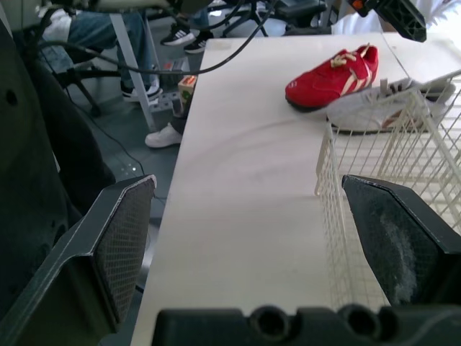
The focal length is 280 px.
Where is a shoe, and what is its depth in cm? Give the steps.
Position in the image: (349, 72)
Opposite edges: (286, 99), (377, 58)
Span in the image = √((377 - 286)² + (99 - 58)²) = 100 px
Real span ≈ 15.3 cm
Distance = focal length · real span / span in the image = 280 · 15.3 / 100 = 42.8 cm
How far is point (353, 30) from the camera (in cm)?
90.6
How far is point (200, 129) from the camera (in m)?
0.438
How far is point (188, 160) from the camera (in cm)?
39.8
